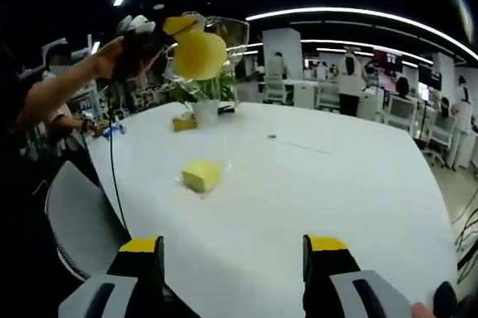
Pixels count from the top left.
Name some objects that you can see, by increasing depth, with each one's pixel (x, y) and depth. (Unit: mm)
yellow sponge block: [200, 175]; 416 mm
yellow box: [186, 121]; 872 mm
white plant pot: [205, 112]; 907 mm
white office chair: [327, 99]; 2702 mm
white office chair: [275, 91]; 3209 mm

